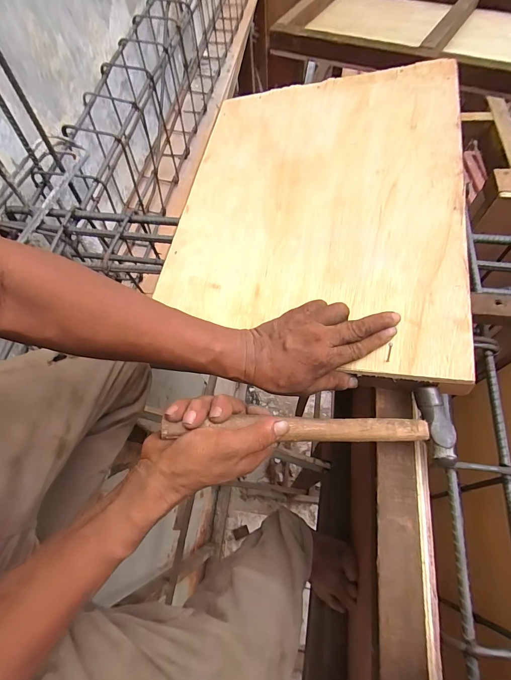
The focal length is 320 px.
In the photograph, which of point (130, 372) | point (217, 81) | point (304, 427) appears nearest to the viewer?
point (304, 427)

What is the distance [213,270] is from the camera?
0.473m

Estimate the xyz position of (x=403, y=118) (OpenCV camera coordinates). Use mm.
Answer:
(222, -333, 485)

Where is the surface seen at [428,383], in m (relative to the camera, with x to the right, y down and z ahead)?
(0.182, 0.046, 0.340)

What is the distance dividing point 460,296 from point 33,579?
0.464 meters

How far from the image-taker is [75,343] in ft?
0.928

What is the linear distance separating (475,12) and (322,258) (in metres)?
0.968

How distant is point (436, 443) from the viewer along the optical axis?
324mm

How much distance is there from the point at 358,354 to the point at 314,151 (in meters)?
0.359

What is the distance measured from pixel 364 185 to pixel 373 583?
617mm

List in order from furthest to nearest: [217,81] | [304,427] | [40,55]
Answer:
[217,81] → [40,55] → [304,427]

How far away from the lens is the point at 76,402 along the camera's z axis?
1.518 feet

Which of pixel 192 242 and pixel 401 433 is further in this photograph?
pixel 192 242

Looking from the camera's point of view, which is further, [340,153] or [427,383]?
[340,153]

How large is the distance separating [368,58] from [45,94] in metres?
0.769

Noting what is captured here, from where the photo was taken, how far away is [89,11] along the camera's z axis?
831 millimetres

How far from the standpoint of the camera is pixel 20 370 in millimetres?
452

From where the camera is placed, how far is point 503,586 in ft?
1.462

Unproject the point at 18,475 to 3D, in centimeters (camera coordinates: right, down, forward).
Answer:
(-27.5, 15.8, 37.6)

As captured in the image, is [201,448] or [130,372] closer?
[201,448]

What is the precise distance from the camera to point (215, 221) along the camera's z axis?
0.525 metres

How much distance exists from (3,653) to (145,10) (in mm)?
1621

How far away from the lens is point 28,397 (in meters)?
0.433
